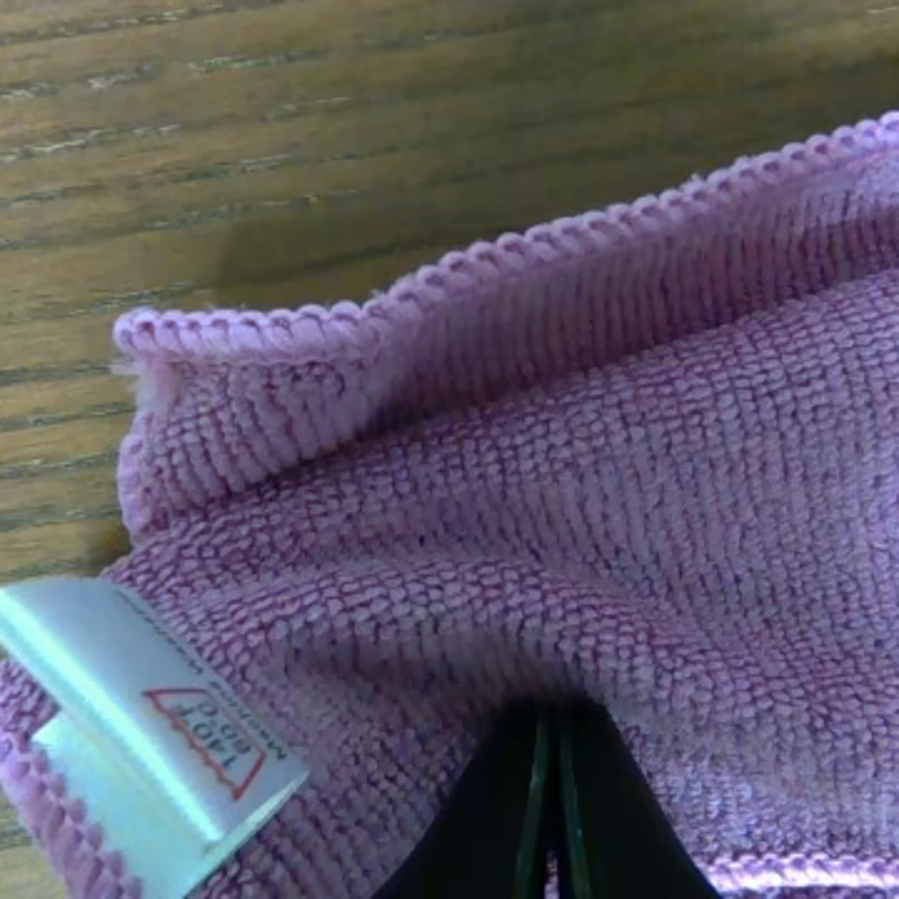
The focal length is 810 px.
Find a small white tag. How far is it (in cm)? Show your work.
Pixel: (181, 772)
Edges: (3, 587), (236, 844)
Span in the image = √((236 − 3)² + (844 − 587)²) = 347 px
Real span ≈ 3.5 cm
Distance from the camera = focal length × real span / span in the image = 810 × 3.5 / 347 = 8.2 cm
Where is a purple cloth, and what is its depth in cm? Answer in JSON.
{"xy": [825, 458], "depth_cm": 8.8}
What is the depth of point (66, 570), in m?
0.096
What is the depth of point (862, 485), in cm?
8.9
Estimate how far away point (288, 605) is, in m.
0.083
